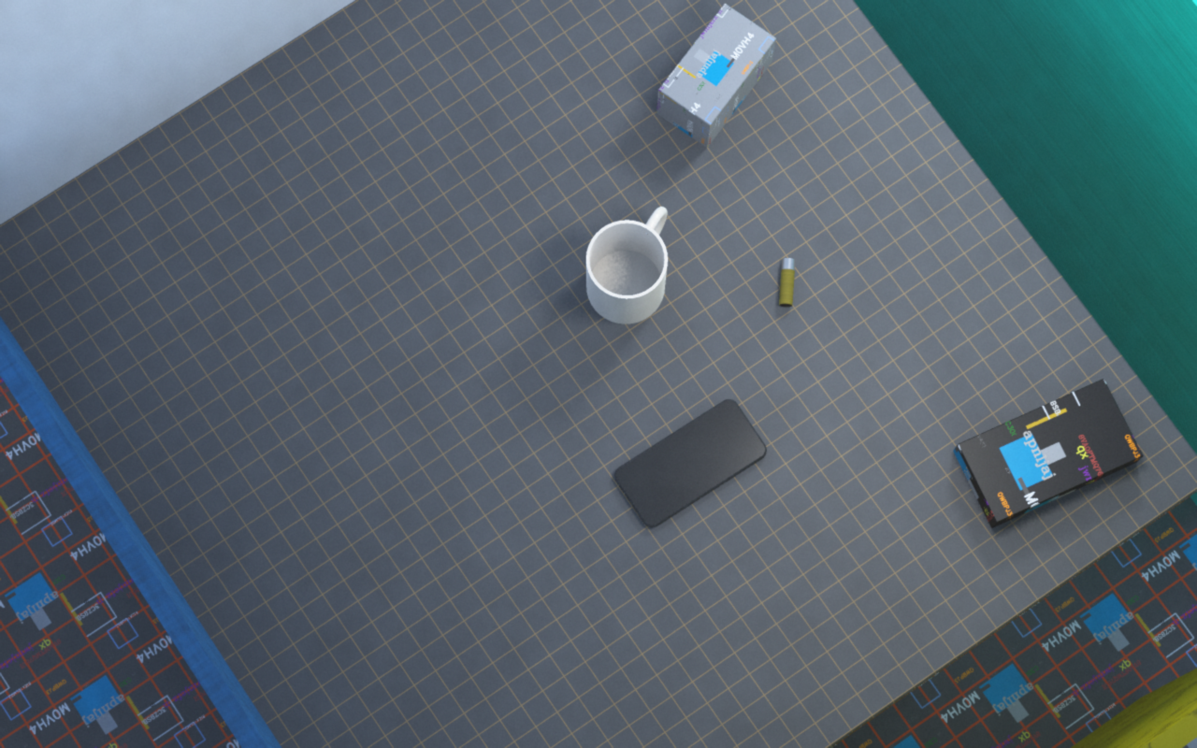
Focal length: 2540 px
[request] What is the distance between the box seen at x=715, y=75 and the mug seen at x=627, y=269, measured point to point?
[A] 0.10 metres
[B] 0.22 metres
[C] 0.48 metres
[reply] [B] 0.22 metres
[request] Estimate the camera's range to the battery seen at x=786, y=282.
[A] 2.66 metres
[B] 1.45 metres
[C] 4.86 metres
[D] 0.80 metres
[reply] [A] 2.66 metres
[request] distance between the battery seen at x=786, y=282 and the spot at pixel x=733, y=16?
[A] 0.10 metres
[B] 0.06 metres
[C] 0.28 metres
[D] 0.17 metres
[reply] [C] 0.28 metres
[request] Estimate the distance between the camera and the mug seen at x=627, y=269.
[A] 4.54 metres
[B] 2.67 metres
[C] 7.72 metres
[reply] [B] 2.67 metres
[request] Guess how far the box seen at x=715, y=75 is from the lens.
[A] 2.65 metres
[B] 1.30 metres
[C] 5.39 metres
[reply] [A] 2.65 metres
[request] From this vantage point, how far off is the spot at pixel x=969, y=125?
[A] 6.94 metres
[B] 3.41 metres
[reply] [B] 3.41 metres
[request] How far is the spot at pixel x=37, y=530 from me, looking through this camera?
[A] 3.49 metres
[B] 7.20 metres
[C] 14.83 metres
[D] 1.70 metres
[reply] [A] 3.49 metres
